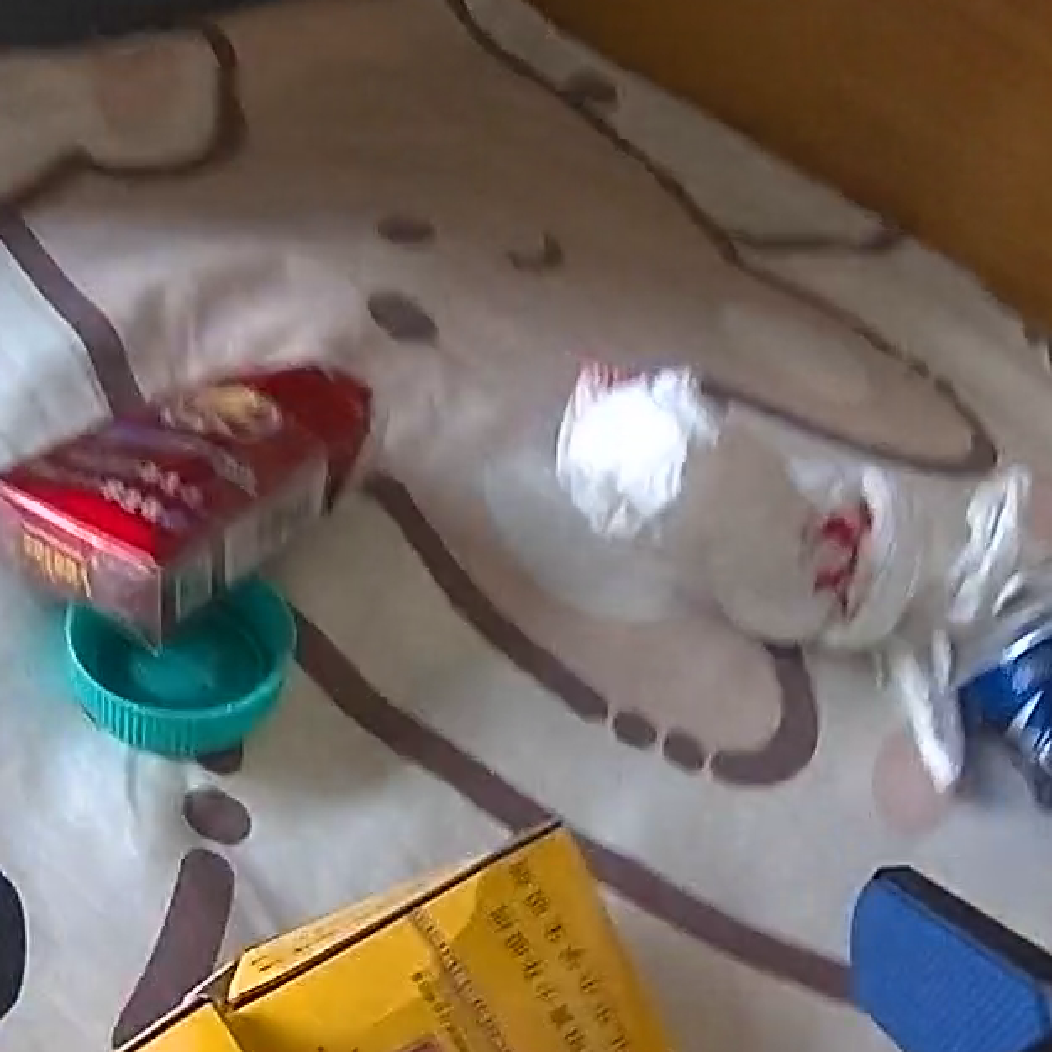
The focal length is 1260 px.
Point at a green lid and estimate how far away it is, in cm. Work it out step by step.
Pixel: (185, 673)
Endpoints: (69, 694), (294, 662)
Apparent span = √((294 - 69)² + (694 - 662)²) = 227 px
True span ≈ 4.8 cm
Distance from the camera = focal length × true span / apparent span = 1260 × 4.8 / 227 = 26.6 cm
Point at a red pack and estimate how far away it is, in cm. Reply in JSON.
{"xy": [182, 496], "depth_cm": 26.0}
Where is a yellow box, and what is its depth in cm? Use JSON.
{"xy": [400, 1042], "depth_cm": 20.0}
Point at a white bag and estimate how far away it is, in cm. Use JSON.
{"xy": [632, 451], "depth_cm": 28.9}
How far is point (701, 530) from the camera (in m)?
0.300
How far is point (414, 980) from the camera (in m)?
0.207
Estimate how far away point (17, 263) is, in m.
0.356
